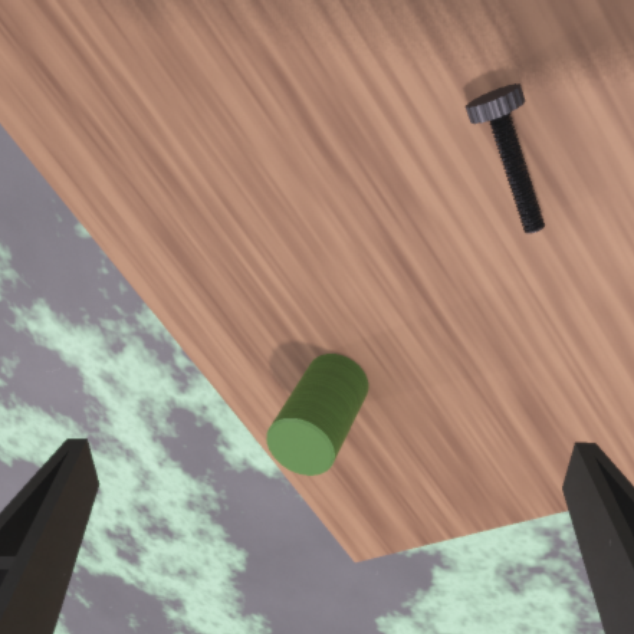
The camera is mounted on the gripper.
Left or right of the gripper: the bolt? Right, no doubt.
What is the distance that the fingertips are from the spot at column 525, row 633? My estimate: 31.3 centimeters.
Along the approach axis only, how far from the fingertips to the bolt? It's 14.4 centimeters.
